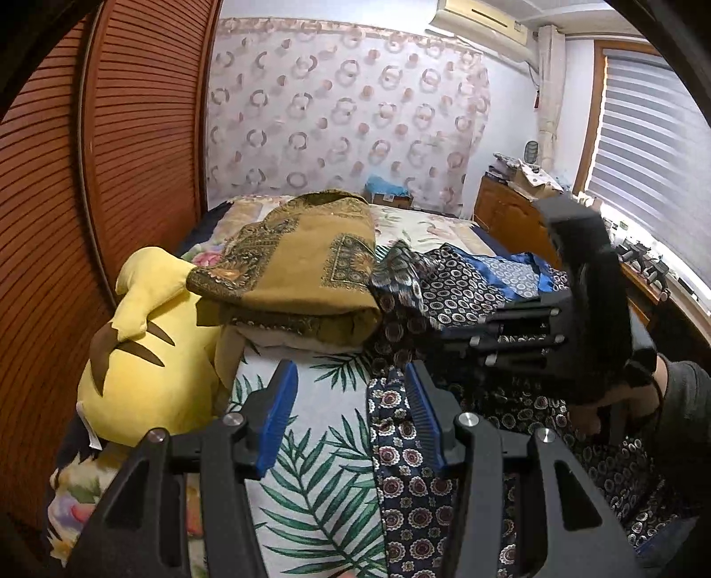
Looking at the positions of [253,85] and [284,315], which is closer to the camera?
[284,315]

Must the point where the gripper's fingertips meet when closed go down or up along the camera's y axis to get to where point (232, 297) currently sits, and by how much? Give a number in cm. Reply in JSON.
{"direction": "up", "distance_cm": 3.3}

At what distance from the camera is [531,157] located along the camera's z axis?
5.856 ft

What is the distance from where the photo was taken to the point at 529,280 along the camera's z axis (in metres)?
0.393

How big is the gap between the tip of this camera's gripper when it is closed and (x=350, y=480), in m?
0.084

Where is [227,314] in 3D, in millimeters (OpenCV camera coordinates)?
(-107, 16, 216)

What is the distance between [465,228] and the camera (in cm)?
141.0

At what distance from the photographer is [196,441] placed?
0.065 meters

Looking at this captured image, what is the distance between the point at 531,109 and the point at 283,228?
263.2 cm

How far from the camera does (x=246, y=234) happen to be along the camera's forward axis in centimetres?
32.4

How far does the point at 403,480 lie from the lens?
5.60 inches

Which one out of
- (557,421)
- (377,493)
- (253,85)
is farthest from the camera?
(253,85)

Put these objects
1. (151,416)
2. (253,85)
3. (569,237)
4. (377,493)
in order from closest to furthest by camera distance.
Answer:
1. (569,237)
2. (377,493)
3. (151,416)
4. (253,85)

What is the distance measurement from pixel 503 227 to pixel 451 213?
1.642 feet

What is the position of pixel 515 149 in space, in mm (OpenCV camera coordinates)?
(1457, -1304, 1876)

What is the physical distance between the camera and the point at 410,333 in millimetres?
208

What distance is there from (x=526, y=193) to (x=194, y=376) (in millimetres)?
2091

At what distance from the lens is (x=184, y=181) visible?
86.4 cm

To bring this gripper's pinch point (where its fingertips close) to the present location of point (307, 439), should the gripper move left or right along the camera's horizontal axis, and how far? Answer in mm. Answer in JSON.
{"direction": "left", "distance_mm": 31}

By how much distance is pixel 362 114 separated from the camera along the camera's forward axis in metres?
1.678

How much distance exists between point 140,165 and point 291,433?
2.750 feet

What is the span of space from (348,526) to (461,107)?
237.6cm

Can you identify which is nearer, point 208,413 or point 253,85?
point 208,413

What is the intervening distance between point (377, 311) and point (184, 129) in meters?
1.074

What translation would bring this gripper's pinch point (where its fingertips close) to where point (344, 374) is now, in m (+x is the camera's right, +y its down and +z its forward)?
(-0.007, 0.030, 0.087)

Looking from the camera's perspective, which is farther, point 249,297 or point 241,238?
point 241,238

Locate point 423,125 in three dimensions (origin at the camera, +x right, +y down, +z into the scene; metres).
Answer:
(0.542, -1.297, 1.747)
